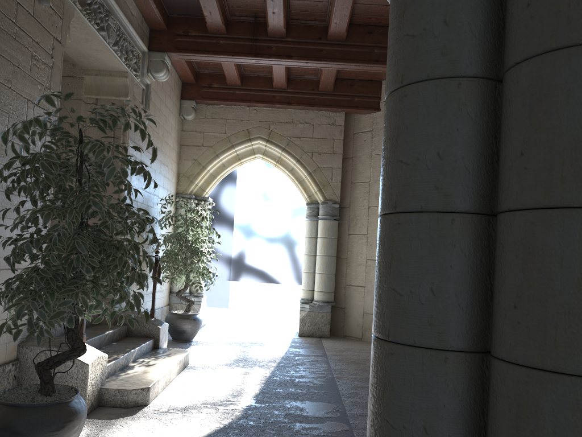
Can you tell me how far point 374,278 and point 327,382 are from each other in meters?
2.50

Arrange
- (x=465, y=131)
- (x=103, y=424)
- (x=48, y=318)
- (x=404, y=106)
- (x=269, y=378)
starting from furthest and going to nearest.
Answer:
1. (x=269, y=378)
2. (x=103, y=424)
3. (x=48, y=318)
4. (x=404, y=106)
5. (x=465, y=131)

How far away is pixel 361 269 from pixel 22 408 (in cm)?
490

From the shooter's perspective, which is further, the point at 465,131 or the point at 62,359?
the point at 62,359

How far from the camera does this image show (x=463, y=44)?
0.86m

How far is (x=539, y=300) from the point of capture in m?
0.73

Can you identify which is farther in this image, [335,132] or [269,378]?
[335,132]

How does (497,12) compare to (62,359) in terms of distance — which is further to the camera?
(62,359)

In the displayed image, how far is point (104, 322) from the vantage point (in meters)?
4.45

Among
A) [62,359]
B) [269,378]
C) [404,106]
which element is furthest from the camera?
[269,378]

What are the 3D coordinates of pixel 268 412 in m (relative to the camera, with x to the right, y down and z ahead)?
(-0.14, 1.07, 3.17)

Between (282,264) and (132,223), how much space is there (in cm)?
599

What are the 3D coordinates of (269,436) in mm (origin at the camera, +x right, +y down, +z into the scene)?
(-116, 1056, 2733)

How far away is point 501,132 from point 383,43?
179 inches

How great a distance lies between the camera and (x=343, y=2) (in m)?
4.24

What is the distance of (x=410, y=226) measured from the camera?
0.88 m

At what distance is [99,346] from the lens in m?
3.83

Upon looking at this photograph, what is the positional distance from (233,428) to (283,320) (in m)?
5.25

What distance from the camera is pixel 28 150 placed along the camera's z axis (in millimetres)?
2253

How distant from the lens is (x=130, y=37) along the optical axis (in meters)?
4.40

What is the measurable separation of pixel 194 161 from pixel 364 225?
237 centimetres

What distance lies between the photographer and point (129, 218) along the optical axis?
225cm

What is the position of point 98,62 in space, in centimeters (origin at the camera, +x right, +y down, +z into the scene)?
(-164, -152, 428)
